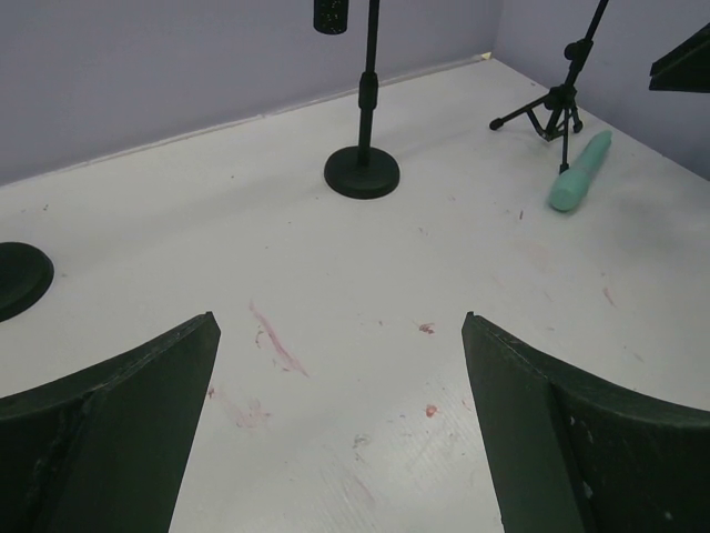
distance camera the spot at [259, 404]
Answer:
40 cm.
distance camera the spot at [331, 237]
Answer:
55 cm.
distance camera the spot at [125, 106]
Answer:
61 cm.
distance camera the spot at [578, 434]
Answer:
7 cm.
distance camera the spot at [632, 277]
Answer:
54 cm.
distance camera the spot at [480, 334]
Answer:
13 cm.
